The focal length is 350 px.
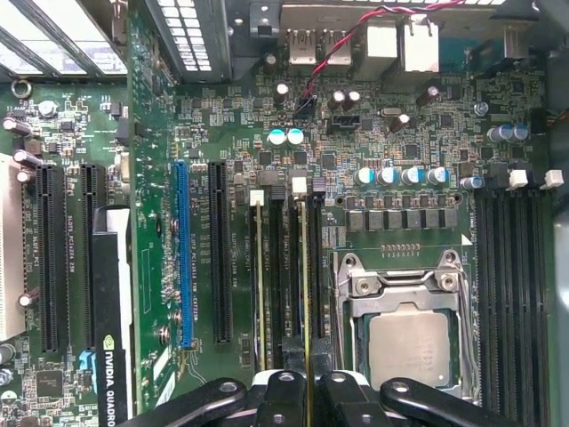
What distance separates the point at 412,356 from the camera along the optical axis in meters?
0.183

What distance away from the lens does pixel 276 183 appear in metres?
0.181

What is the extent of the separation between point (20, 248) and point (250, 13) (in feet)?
0.506

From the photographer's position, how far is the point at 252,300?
0.596 ft

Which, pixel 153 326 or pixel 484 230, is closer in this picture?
pixel 153 326

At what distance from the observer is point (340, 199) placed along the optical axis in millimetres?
187

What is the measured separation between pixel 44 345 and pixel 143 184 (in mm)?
109

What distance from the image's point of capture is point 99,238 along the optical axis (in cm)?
10.9

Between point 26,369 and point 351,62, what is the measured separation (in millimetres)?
221

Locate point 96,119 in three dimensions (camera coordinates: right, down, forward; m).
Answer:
(-0.094, -0.050, 0.177)

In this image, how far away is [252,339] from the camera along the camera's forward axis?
183 mm

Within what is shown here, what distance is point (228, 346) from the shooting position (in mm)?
182

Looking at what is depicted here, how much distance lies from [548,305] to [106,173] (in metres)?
0.250

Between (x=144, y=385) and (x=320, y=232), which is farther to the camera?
(x=320, y=232)

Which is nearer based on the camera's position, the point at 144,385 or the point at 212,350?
the point at 144,385

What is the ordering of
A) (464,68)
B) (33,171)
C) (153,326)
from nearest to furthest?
(153,326) → (33,171) → (464,68)

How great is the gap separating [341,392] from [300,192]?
90 millimetres

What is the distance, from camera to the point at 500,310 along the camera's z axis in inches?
7.61

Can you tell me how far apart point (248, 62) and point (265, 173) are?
0.060 metres

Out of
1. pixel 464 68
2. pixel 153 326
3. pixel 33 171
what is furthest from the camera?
pixel 464 68

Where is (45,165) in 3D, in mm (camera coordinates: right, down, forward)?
(-112, -25, 165)

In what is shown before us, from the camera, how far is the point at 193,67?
0.165m

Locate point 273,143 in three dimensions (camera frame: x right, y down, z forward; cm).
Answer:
(-0.5, -3.8, 17.8)
